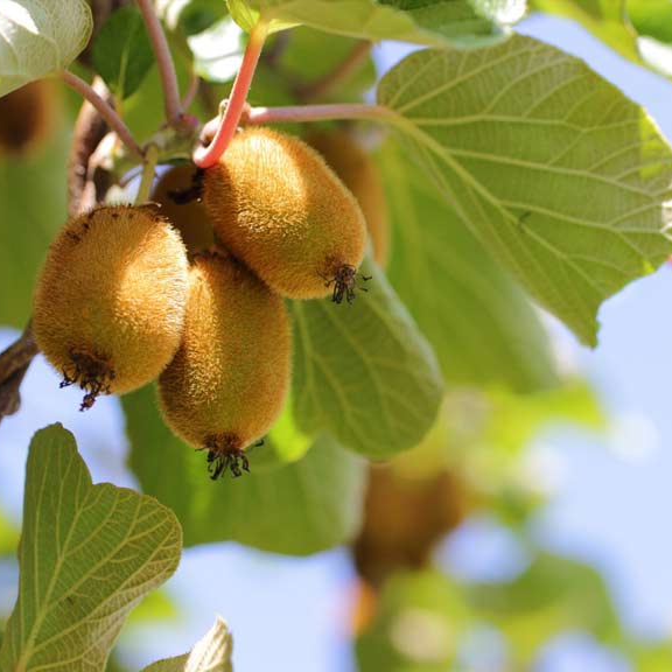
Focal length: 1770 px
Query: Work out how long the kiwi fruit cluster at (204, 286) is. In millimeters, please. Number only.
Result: 115
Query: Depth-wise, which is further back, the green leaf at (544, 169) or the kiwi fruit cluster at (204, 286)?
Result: green leaf
